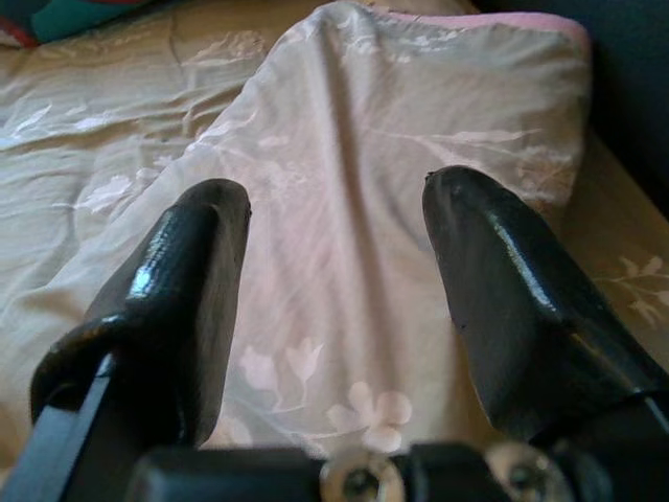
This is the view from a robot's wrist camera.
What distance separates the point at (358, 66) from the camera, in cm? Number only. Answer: 42.7
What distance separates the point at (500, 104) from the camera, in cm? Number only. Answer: 35.5
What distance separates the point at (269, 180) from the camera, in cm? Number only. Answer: 35.7
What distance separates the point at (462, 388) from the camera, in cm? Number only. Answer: 20.6
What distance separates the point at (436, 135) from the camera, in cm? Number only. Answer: 34.8
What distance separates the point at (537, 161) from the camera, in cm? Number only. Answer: 32.3
